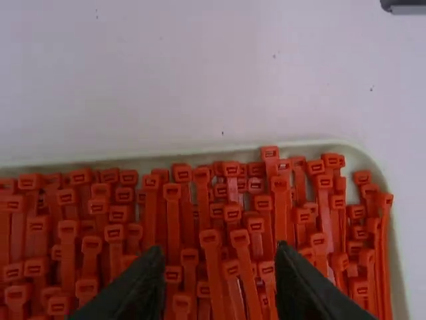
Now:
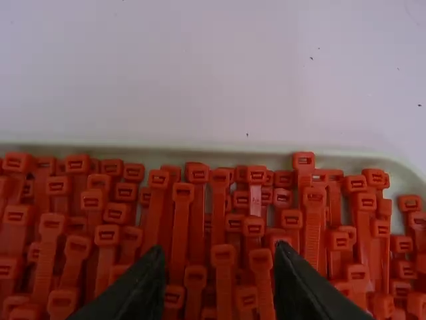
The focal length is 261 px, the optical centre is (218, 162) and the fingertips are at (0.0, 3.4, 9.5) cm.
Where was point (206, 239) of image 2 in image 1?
[195, 226]
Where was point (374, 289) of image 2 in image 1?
[333, 250]
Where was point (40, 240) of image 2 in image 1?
[60, 243]
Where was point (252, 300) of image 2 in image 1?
[235, 270]
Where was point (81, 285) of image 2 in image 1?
[99, 274]
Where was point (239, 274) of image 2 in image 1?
[224, 251]
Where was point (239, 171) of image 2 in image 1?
[217, 167]
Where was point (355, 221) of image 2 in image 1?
[316, 198]
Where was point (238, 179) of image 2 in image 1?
[217, 173]
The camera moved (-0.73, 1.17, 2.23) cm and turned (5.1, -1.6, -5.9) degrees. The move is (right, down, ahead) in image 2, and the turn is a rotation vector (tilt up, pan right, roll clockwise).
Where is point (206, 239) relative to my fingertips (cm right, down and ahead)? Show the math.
In image 1: (195, 226)
Lens distortion: small
With the camera's turn undone = (195, 226) rotated by (-5.1, 1.6, 5.9) degrees = (194, 249)
Parallax in x = 194 - 206 = -12 px
Pixels from centre = 194 - 218 = -24 px
Depth = (focal length * move right - pixels from centre * move ahead) / parallax = (261 * (-0.73) - (-24) * 2.23) / (-12) = (-190.53 - (-53.52)) / (-12) = -137.01 / (-12) = 11.4 cm
Right of the camera = (x - centre x) * depth / focal length = (206 - 218) * 11.4 / 261 = -0.5 cm
Down from the camera = (y - centre y) * depth / focal length = (239 - 162) * 11.4 / 261 = 3.4 cm
From the fingertips = (right, down, depth) - fingertips = (-0.5, 3.4, 11.4) - (0.0, 3.4, 9.5) = (-0.5, 0.0, 1.9) cm
Between the fingers? no
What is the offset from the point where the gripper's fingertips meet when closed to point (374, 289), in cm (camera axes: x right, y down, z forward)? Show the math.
In image 1: (333, 250)
Lens distortion: small
With the camera's turn undone = (333, 250) rotated by (-5.1, 1.6, 5.9) degrees = (335, 291)
Parallax in x = 335 - 374 = -39 px
Pixels from centre = 335 - 218 = 117 px
Depth = (focal length * move right - pixels from centre * move ahead) / parallax = (261 * (-0.73) - 117 * 2.23) / (-39) = (-190.53 - 260.91) / (-39) = -451.44 / (-39) = 11.6 cm
Right of the camera = (x - centre x) * depth / focal length = (374 - 218) * 11.6 / 261 = 6.9 cm
Down from the camera = (y - centre y) * depth / focal length = (289 - 162) * 11.6 / 261 = 5.6 cm
From the fingertips = (right, down, depth) - fingertips = (6.9, 5.6, 11.6) - (0.0, 3.4, 9.5) = (6.9, 2.2, 2.1) cm
Between the fingers? no
